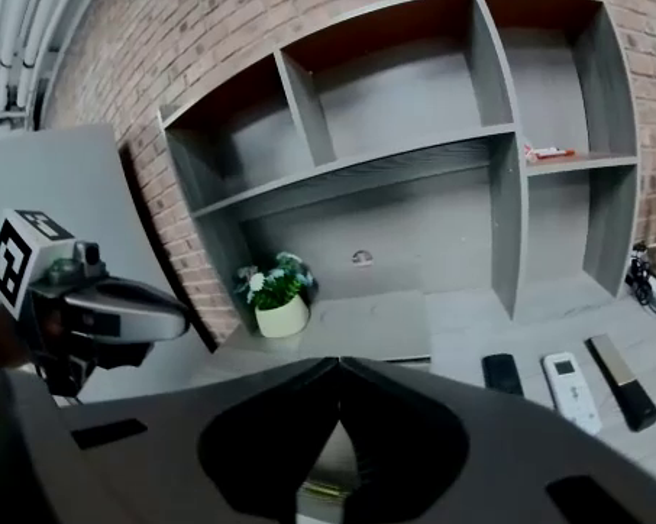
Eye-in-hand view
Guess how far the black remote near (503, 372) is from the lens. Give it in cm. 24.7 cm
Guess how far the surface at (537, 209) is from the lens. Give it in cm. 34.2 cm
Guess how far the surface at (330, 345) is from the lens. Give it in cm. 38.3 cm
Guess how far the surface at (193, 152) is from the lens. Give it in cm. 44.7 cm
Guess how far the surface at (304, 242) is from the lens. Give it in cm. 55.2 cm
